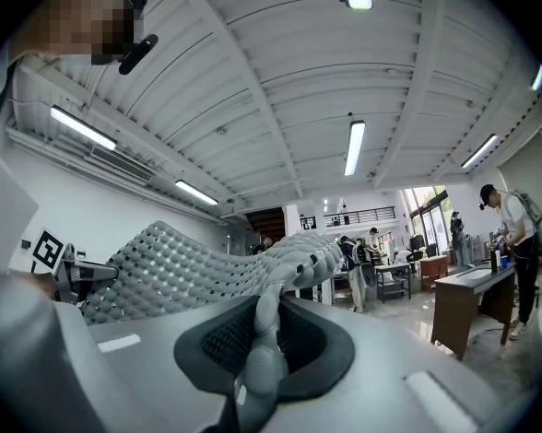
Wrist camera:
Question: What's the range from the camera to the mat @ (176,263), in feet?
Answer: 0.9 ft

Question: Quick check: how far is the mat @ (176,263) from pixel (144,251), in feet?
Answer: 0.3 ft

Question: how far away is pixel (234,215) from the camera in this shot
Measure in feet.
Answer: 13.7 ft

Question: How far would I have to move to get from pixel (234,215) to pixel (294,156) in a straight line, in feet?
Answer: 8.5 ft

